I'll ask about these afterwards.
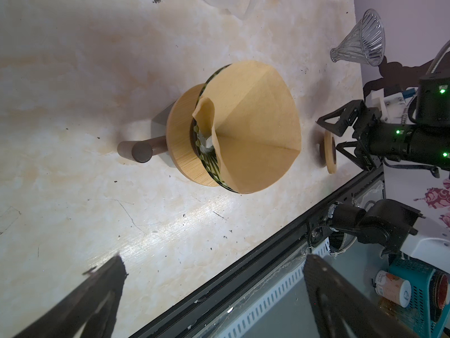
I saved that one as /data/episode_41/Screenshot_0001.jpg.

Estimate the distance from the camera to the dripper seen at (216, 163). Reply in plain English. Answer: Maybe 12.9 cm.
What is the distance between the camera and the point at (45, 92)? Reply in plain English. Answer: Close to 19.5 cm.
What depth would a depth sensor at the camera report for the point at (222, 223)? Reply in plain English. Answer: The depth is 33.5 cm.
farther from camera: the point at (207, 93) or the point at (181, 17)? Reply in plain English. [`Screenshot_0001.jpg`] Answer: The point at (181, 17), it's more distant.
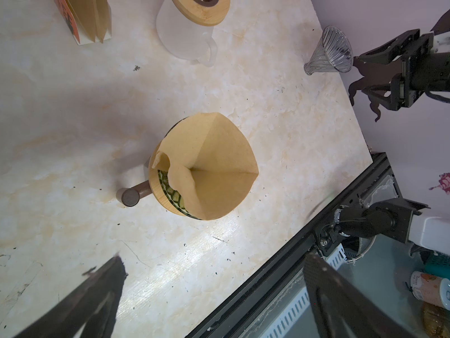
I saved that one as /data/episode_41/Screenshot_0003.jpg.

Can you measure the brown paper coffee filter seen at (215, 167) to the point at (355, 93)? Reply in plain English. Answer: Approximately 65.1 cm.
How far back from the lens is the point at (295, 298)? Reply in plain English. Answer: It's about 41.3 cm away.
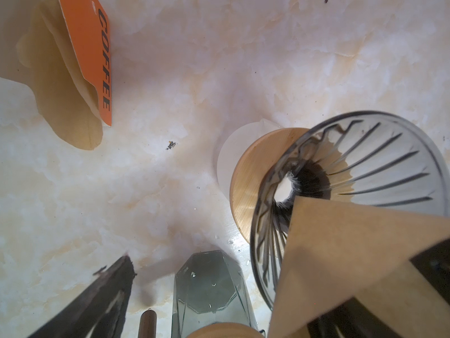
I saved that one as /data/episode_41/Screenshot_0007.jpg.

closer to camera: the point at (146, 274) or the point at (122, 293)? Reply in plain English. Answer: The nearer one is the point at (122, 293).
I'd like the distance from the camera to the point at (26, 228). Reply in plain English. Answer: About 21.0 cm.
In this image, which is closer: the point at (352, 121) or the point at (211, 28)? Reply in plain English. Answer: That's the point at (352, 121).
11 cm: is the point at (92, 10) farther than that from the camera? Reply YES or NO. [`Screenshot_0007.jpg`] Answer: YES
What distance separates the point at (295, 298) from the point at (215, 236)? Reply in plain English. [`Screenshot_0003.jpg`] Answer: Looks like 22.2 cm.
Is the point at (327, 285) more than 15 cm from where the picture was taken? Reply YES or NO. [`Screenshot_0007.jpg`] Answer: NO
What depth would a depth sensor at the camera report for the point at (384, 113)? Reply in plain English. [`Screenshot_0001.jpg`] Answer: I'd say 36.8 cm.
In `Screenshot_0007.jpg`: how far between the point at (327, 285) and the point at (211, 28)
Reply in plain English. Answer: It's about 24.2 cm.
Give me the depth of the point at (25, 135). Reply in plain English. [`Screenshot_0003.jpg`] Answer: Maybe 23.5 cm.
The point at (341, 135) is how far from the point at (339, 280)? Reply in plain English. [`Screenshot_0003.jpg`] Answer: 57.2 cm or so.
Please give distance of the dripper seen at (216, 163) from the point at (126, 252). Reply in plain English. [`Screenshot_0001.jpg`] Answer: ~20.9 cm
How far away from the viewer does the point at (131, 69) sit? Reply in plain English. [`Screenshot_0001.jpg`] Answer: Maybe 24.0 cm.
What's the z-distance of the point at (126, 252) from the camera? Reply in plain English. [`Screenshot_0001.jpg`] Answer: That's 25.3 cm.
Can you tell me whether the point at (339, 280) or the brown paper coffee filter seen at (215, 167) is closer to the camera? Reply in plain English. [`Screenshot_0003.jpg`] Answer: That's the point at (339, 280).
